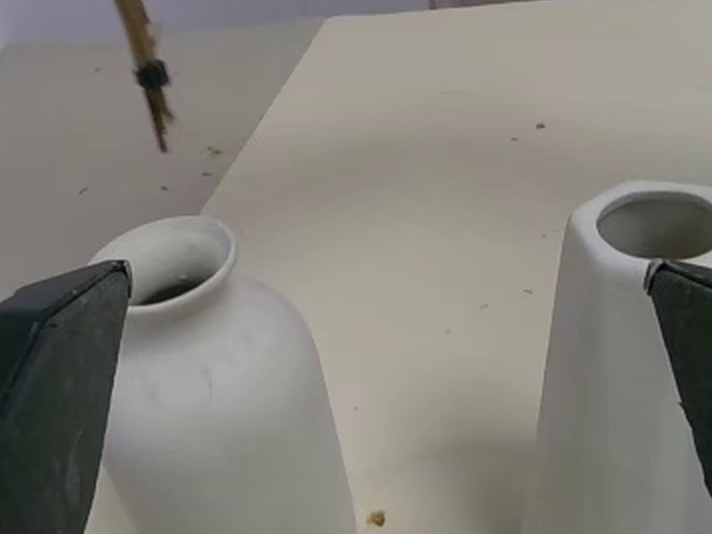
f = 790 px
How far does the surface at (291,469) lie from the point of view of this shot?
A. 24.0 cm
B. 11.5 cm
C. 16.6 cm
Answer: A
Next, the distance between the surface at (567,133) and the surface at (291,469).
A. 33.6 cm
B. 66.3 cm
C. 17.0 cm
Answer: A
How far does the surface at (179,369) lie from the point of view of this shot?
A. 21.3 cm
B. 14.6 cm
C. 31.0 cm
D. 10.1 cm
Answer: A
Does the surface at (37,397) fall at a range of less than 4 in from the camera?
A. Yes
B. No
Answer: A
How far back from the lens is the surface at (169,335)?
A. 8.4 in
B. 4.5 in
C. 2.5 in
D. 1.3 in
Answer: A
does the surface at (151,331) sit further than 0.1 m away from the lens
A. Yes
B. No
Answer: A
